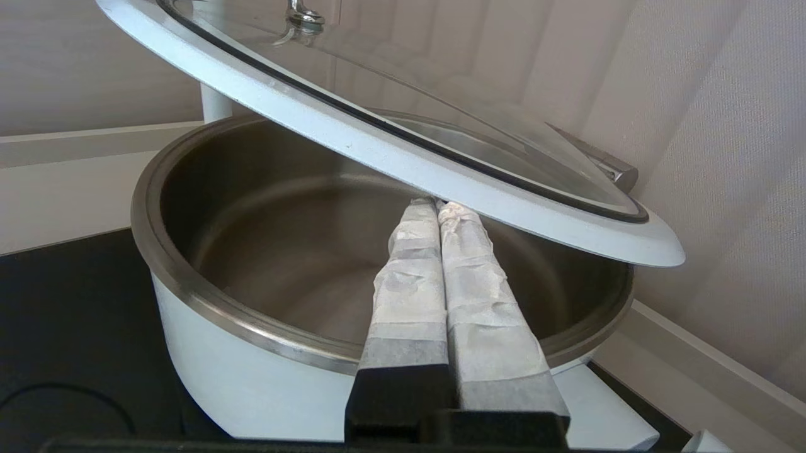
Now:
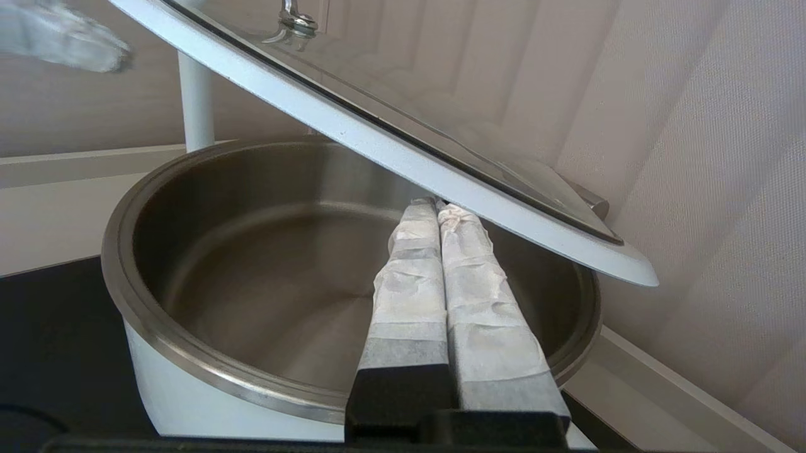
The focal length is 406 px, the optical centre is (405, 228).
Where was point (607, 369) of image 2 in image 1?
[634, 341]
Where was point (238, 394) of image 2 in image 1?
[273, 349]
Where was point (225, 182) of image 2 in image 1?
[247, 154]
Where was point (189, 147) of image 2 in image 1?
[208, 123]
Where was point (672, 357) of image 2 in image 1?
[702, 328]
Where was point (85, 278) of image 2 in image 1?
[112, 249]
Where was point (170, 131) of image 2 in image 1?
[188, 109]
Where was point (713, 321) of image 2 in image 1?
[746, 291]
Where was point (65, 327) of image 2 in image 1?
[96, 295]
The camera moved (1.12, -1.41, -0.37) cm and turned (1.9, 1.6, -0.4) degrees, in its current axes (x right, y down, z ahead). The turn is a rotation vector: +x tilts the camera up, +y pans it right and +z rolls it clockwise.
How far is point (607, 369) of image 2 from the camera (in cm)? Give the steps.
Match in image 1: (634, 341)
Lens distortion: small
Without the rotation = (634, 341) rotated by (-1.9, -1.6, 0.4) degrees = (621, 355)
Disparity in x = 621 - 607 = 14 px
Pixels from centre = 621 - 405 = 216 px
Depth = (focal length × move right - pixels from centre × move ahead) / disparity = (406 × 1.12 - 216 × (-0.37)) / 14 = (454.72 - (-79.92)) / 14 = 534.64 / 14 = 38.2 cm
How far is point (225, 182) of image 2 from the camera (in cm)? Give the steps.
Match in image 1: (247, 154)
Lens distortion: small
Without the rotation = (247, 154) rotated by (-1.9, -1.6, 0.4) degrees = (235, 166)
Disparity in y = 166 - 182 = -16 px
Pixels from centre = 166 - 228 = -62 px
Depth = (focal length × move down - pixels from centre × move ahead) / disparity = (406 × (-1.41) - (-62) × (-0.37)) / (-16) = (-572.46 - 22.94) / (-16) = -595.4 / (-16) = 37.2 cm
